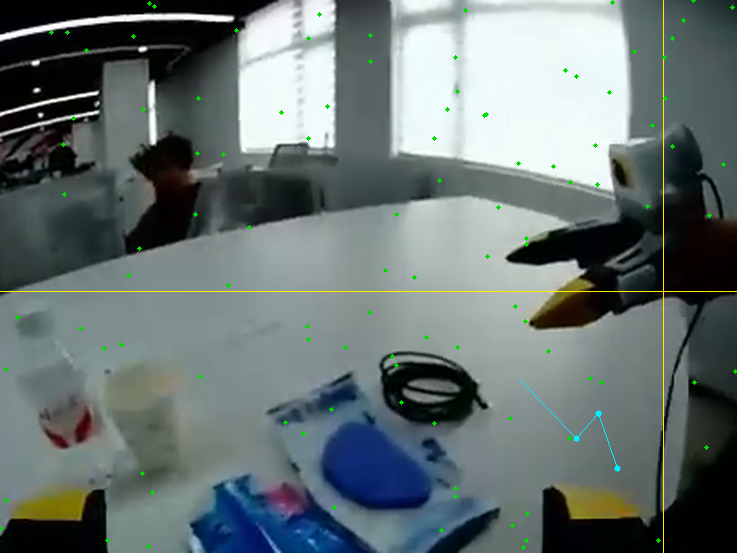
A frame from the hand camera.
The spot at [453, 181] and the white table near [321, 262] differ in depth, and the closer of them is the white table near [321, 262].
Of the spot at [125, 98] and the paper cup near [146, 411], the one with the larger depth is the spot at [125, 98].
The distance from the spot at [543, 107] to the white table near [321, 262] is 2.07 m.
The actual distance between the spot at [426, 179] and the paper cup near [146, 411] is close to 2.86 m.
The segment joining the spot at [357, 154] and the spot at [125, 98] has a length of 3.87 m.
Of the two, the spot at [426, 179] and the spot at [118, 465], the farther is the spot at [426, 179].
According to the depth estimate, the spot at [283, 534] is 0.21 m from the camera.
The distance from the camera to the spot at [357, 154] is 3.39 m.
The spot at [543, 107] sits 2.12 m from the camera.
